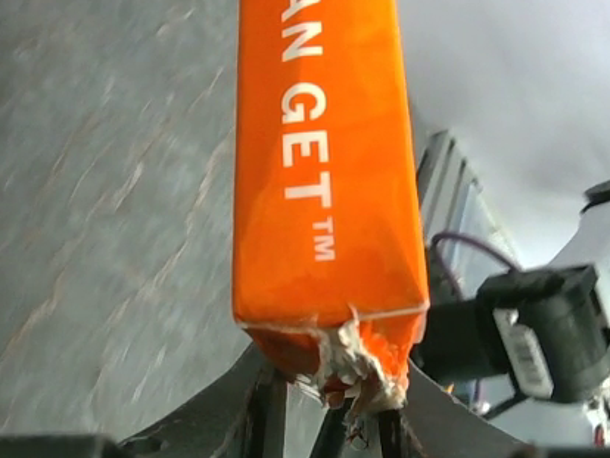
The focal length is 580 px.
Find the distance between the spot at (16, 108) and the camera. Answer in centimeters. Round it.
The depth is 25 cm.
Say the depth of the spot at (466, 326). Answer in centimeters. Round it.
40 cm from the camera.
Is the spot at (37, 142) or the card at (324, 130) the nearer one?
the card at (324, 130)
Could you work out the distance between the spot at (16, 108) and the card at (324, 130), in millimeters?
Around 217 mm, point to point.
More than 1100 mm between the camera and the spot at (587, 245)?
No
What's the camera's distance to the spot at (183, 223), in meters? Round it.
Approximately 0.31 m.
